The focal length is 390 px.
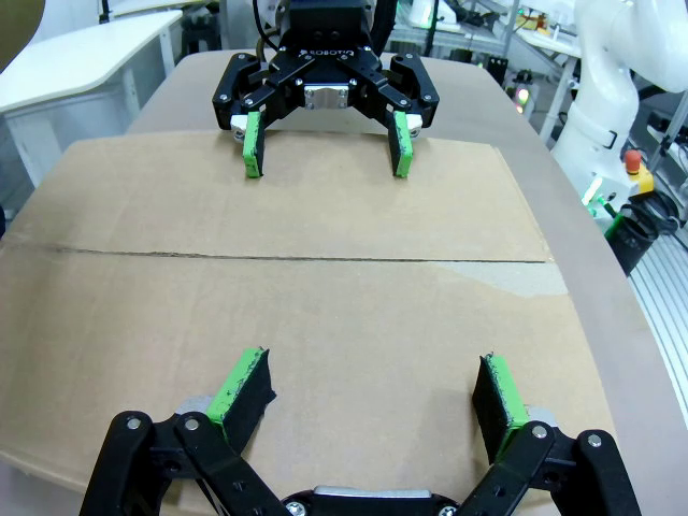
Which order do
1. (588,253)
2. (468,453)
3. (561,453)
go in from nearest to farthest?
(561,453) < (468,453) < (588,253)

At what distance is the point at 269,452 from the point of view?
0.414 feet

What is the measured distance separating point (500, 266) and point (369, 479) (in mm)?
130

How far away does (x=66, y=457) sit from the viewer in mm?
113

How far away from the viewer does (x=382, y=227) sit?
0.212 m

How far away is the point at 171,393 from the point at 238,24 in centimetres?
286.9

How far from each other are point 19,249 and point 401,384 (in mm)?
237

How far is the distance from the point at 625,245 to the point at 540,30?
1.384 meters

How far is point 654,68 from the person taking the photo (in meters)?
0.366

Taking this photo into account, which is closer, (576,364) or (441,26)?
(576,364)

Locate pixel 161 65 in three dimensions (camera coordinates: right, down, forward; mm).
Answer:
(-822, -892, 1462)

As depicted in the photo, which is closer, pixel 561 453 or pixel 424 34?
pixel 561 453

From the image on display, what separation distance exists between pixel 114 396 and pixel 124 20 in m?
1.313

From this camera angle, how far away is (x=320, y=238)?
204 mm

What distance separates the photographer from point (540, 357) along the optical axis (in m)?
0.156

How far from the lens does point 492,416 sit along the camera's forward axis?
0.378ft

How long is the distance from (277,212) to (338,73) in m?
0.122

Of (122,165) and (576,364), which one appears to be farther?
(122,165)

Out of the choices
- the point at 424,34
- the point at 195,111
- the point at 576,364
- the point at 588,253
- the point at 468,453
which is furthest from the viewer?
the point at 424,34

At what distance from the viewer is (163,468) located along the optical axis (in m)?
0.089

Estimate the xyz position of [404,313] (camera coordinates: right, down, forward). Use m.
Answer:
(0.026, 0.022, 0.170)

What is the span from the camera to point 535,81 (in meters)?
1.755

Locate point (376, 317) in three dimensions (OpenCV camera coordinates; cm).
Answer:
(1.4, 2.3, 16.8)
